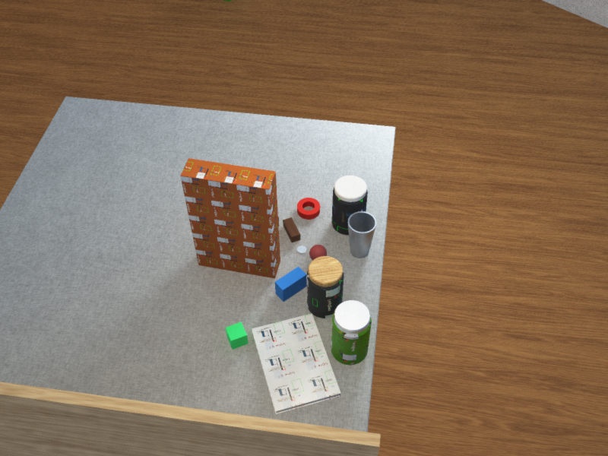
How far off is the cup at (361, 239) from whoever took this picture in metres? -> 1.62
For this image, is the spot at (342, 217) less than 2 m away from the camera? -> Yes
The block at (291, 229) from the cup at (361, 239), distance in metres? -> 0.20
